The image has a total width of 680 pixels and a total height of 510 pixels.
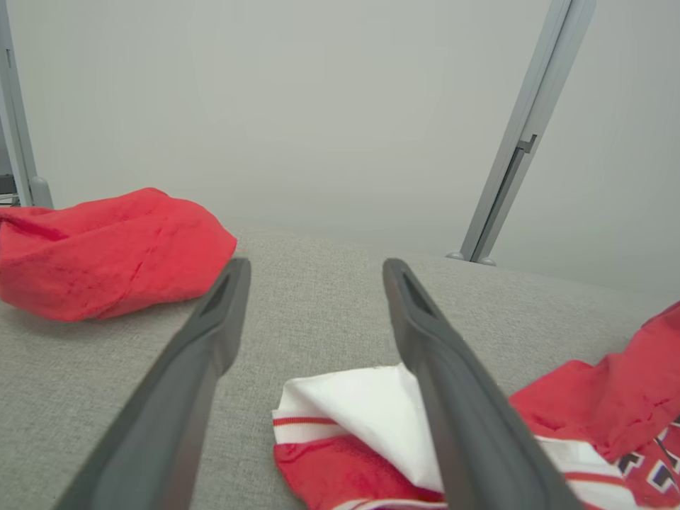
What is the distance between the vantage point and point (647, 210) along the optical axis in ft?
2.214

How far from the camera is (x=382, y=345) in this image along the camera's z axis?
275mm

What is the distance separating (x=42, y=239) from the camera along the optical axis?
22.4 cm

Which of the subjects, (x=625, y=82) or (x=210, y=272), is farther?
(x=625, y=82)

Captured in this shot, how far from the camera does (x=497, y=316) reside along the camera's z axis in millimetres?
336

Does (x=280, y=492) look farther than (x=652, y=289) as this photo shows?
No

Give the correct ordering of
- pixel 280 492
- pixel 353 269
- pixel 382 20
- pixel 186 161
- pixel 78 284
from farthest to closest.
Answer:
pixel 186 161
pixel 382 20
pixel 353 269
pixel 78 284
pixel 280 492

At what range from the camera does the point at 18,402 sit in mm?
190

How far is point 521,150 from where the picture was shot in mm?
651

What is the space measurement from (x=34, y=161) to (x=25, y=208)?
67.3cm

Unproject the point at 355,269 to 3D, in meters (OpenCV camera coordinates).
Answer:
(0.016, 0.016, 0.376)

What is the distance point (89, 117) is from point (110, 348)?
0.649 metres

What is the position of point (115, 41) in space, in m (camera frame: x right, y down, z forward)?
(-0.409, -0.391, 0.593)

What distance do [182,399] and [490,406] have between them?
0.183ft

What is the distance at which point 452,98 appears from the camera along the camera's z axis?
1.994ft

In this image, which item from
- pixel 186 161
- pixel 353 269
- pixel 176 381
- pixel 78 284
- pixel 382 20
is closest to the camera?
pixel 176 381

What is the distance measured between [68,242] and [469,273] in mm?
392

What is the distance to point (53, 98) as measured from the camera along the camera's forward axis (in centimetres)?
64.8

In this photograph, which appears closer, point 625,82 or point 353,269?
point 353,269

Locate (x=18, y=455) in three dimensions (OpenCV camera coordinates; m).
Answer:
(-0.166, 0.104, 0.167)

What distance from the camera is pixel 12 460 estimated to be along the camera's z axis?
6.49 inches

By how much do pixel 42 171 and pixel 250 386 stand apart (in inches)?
32.70

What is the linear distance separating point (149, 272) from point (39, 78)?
69.6cm
